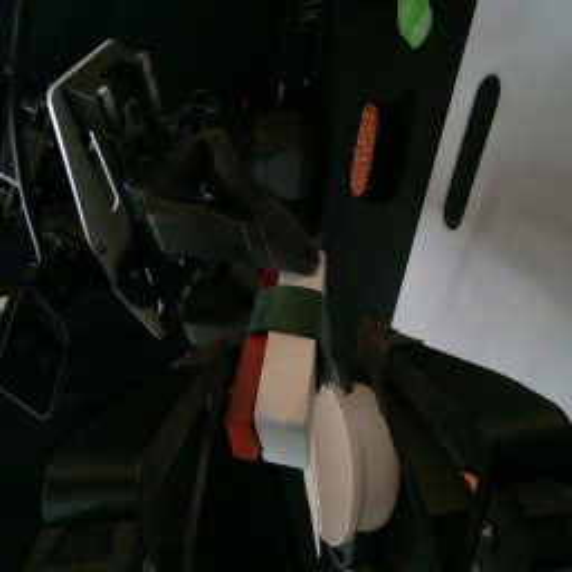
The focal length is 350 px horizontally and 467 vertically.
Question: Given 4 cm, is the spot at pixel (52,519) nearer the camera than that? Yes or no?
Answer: no

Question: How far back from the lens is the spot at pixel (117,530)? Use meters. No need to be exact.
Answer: 0.07 m

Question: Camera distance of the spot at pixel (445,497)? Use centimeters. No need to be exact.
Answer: 10 cm

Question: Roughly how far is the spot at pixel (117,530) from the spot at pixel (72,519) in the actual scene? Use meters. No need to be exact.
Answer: 0.01 m

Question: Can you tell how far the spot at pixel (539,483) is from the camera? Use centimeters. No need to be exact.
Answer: 7 cm

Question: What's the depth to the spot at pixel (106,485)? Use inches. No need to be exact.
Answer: 3 in

